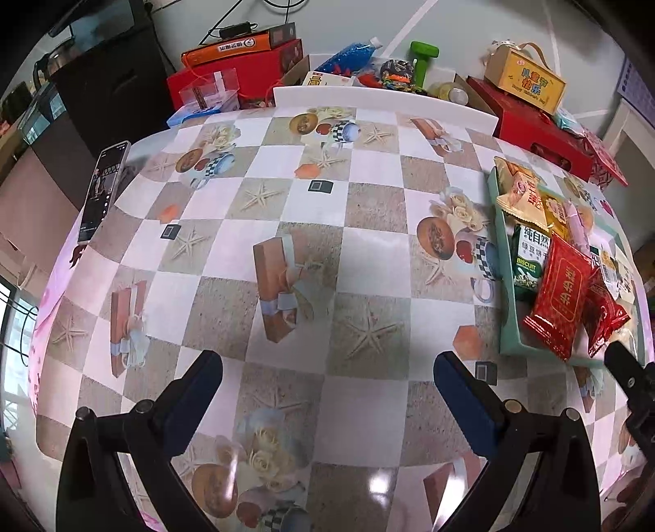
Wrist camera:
Prompt: How far away from the viewer does pixel column 310, row 391 sit?
Response: I'd say 169 millimeters.

Prompt: Give me the range from the camera to pixel column 124, row 327.
Response: It's about 192 millimeters away.

Prompt: Find the depth of pixel column 230, row 377.
Response: Estimated at 174 millimeters.

Prompt: Which of the two, pixel column 255, row 423 or pixel column 361, row 275, is further from the camera?
Response: Looks like pixel column 361, row 275.

Prompt: How long would a straight line from pixel column 124, row 327 to pixel column 361, row 275 be?
Response: Around 241 millimeters, point to point.

